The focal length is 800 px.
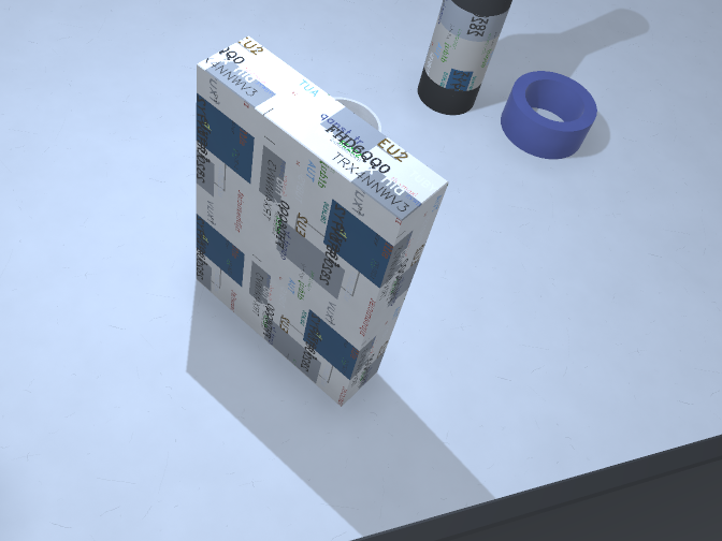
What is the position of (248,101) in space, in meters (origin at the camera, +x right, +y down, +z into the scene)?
(-0.080, -0.121, 0.570)

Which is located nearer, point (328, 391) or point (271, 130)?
point (271, 130)

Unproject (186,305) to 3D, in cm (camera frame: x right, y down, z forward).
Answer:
(-17.1, 3.4, 78.4)

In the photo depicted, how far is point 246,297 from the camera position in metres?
0.75

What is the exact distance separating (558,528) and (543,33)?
99.0 cm

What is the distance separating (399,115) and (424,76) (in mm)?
58

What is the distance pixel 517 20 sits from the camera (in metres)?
1.16

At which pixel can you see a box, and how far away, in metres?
(305, 216), 0.603 metres

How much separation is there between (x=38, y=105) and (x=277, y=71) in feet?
1.44

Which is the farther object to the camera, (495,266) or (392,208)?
(495,266)

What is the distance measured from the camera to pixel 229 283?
757 mm

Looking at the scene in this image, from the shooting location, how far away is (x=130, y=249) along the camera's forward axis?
0.81 meters

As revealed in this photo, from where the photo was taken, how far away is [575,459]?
2.480 feet

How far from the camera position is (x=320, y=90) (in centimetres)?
58.9

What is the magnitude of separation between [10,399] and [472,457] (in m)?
0.42

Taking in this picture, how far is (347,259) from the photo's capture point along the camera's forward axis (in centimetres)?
59.8

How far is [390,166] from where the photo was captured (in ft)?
1.82

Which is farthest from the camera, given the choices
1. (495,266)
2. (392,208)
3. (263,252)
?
(495,266)
